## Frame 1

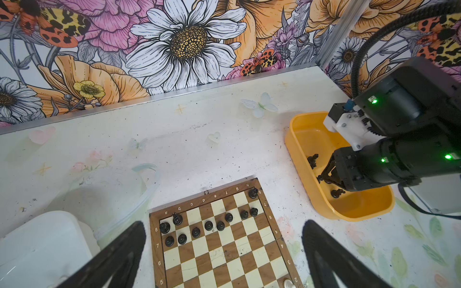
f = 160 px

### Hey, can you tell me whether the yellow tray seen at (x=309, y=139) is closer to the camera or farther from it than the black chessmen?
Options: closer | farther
farther

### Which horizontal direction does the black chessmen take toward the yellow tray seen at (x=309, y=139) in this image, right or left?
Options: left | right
right

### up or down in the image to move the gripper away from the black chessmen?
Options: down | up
up

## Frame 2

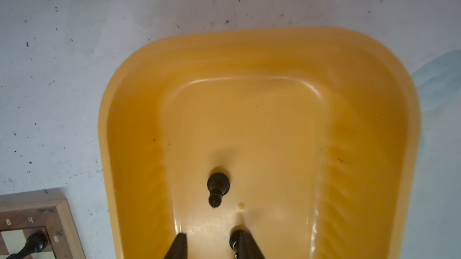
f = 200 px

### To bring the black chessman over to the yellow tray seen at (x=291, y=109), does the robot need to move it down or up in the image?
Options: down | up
up

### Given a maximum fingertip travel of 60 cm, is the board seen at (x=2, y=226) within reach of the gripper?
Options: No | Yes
Yes

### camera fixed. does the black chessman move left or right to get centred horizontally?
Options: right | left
right

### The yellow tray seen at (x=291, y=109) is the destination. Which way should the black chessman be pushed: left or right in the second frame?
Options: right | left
right

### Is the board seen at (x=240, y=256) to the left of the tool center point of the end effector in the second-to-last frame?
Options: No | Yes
No

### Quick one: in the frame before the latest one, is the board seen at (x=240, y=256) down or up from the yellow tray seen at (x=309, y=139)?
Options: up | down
down

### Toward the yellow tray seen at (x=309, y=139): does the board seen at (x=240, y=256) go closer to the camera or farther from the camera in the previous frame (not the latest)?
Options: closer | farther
farther

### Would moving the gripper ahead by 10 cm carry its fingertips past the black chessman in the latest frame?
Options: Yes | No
Yes

